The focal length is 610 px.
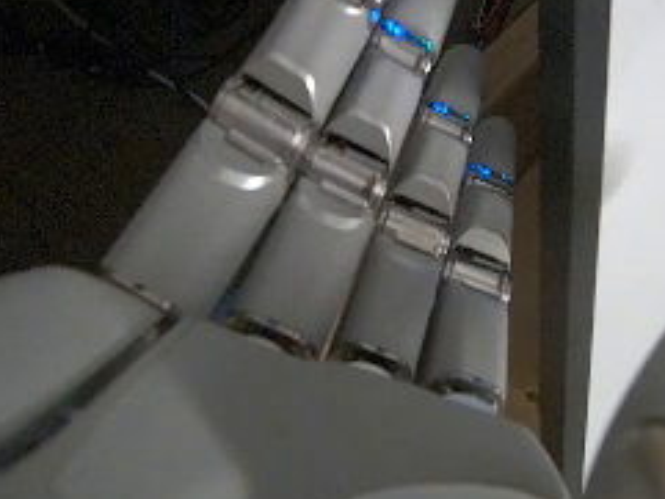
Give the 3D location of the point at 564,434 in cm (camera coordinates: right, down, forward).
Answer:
(8.7, 6.4, 22.0)

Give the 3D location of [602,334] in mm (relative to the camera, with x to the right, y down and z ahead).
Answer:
(97, 28, 205)

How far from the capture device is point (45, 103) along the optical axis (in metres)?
1.049

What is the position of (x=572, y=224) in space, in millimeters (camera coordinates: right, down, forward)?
(69, -6, 165)

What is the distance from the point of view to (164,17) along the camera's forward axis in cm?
107.9

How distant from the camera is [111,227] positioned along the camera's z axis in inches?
46.74

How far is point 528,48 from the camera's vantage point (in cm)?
24.4

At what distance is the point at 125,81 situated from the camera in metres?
1.088

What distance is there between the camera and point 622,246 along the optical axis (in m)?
0.188

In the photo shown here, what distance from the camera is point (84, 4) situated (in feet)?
3.317

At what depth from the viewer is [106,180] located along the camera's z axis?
1147mm

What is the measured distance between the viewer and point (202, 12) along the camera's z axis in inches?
43.49
